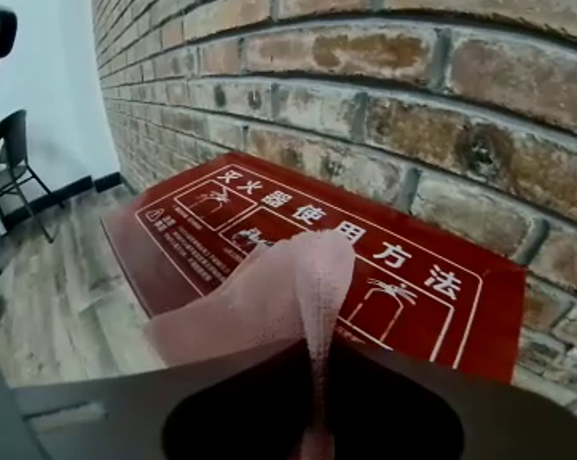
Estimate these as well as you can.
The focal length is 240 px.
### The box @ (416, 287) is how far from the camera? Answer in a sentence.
The z-distance from the camera to the box @ (416, 287) is 0.134 m.

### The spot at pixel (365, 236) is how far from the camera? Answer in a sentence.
The z-distance from the camera to the spot at pixel (365, 236) is 0.173 m.

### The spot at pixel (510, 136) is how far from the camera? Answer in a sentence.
The z-distance from the camera to the spot at pixel (510, 136) is 0.120 m.

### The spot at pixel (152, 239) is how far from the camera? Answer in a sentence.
The z-distance from the camera to the spot at pixel (152, 239) is 0.194 m.

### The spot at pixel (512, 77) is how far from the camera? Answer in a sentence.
The z-distance from the camera to the spot at pixel (512, 77) is 0.102 m.

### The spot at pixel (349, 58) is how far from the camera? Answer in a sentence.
The z-distance from the camera to the spot at pixel (349, 58) is 0.182 m.

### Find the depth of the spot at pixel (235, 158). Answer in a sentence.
The scene depth at the spot at pixel (235, 158) is 0.304 m.

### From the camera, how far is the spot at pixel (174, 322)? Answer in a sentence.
In camera coordinates, the spot at pixel (174, 322) has a depth of 0.132 m.

